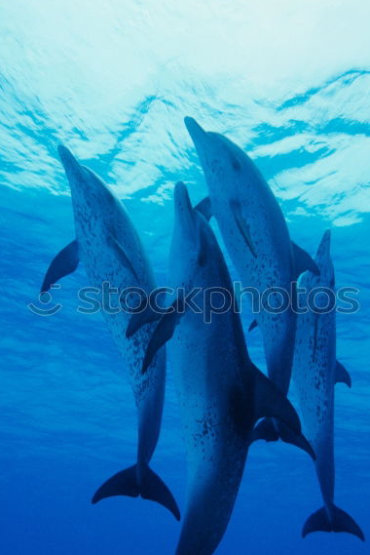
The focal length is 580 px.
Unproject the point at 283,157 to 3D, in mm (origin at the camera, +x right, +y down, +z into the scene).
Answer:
(2166, -2613, 12705)

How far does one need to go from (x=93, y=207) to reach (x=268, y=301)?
144cm

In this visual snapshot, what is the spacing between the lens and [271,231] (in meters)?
3.81

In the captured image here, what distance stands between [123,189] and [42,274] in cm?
600

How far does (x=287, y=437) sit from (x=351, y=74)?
8.91 metres

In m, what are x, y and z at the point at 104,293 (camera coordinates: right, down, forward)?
(-0.60, 0.12, 4.31)

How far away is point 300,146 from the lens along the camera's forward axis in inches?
486

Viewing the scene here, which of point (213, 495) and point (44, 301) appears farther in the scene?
point (44, 301)

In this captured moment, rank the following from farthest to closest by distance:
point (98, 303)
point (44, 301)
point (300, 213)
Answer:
point (44, 301) → point (300, 213) → point (98, 303)

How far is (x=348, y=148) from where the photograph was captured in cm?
1225

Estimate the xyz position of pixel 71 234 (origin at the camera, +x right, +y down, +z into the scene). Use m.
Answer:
(-3.27, -1.22, 16.73)

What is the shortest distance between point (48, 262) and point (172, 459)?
2733 centimetres

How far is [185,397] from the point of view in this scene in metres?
3.48

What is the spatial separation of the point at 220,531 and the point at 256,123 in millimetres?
9801

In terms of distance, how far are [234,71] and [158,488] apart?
8517mm

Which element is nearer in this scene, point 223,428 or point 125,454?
point 223,428

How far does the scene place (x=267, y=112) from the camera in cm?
1151

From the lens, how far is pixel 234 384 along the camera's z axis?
10.7 ft

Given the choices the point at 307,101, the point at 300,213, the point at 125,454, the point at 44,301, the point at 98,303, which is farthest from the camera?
the point at 125,454

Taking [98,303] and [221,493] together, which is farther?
[98,303]

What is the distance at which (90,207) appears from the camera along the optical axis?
13.9ft

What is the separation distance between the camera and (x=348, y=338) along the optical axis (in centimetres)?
2141

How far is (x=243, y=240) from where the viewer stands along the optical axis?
382 centimetres
